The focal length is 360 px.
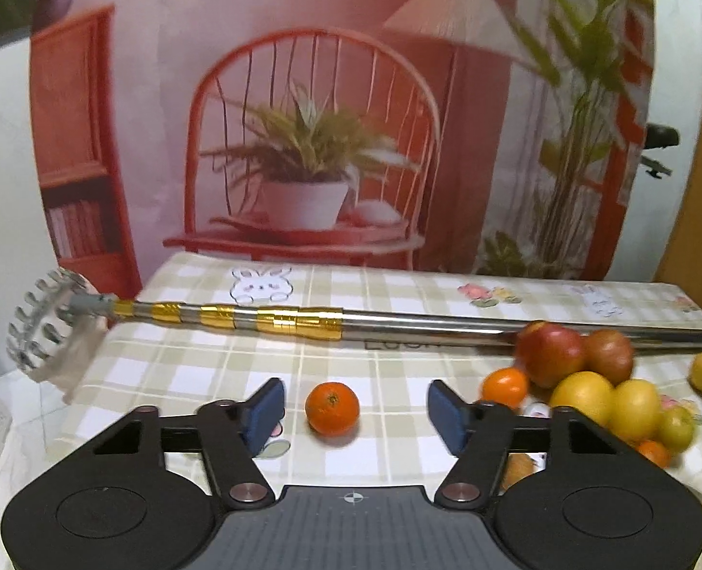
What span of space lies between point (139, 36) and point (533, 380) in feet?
2.26

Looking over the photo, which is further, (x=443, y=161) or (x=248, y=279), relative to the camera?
(x=443, y=161)

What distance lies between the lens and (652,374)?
0.30 m

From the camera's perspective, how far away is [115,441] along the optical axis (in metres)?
0.07

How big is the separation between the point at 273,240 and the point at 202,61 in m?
0.33

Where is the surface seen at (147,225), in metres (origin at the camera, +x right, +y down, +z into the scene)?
(-0.359, -0.108, 0.561)

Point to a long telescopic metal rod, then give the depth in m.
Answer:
(409, 325), 0.325 m

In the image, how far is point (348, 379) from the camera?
0.957 ft

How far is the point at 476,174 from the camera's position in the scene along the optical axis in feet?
1.94

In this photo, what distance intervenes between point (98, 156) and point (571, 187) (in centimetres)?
88.0

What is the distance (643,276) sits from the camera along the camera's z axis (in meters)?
1.05

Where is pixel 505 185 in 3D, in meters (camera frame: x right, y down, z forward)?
(0.283, -0.185, 0.606)

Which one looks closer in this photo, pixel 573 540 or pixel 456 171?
pixel 573 540

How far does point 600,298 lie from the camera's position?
444mm

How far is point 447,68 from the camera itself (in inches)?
19.18

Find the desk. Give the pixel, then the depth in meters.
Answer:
[206, 361], 0.294 meters

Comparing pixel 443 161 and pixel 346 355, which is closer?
pixel 346 355

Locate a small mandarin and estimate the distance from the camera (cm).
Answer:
(332, 408), 22.9 cm

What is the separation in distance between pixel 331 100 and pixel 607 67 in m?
0.56

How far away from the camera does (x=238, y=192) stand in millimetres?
562
